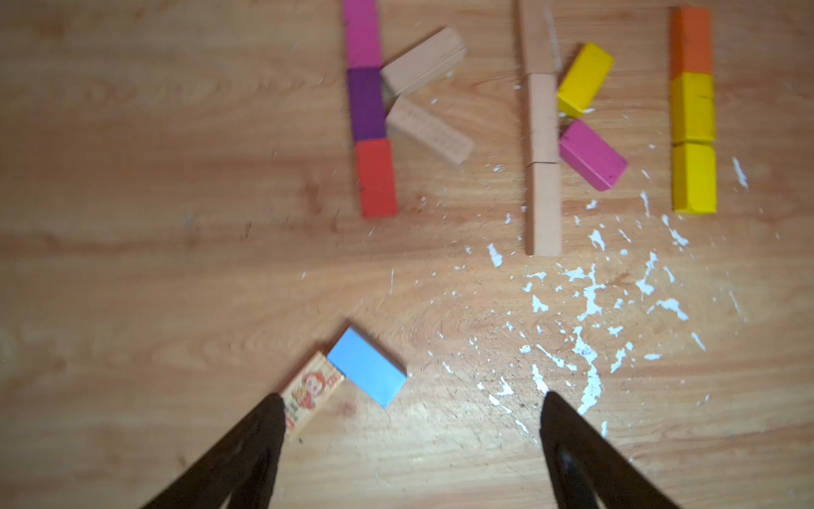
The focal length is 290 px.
What's the move from fingertips to the orange block @ x=691, y=22, per gripper axis? (Unit: inches) Use signs: + is right and down and forward.
=> [10.6, -5.7, 10.7]
Estimate the left/right move needed to align the gripper with the short yellow block @ x=691, y=89. (Unit: inches) Positive means right.
=> 10.3
You're looking through the wrist camera. How would you move to aim straight at the magenta block @ x=586, y=152? (Unit: inches) Count right and down as positive.
=> [6.0, -1.7]
Operator here: in the gripper camera, should I jog up or down to aim at the short yellow block @ x=691, y=89?
=> up
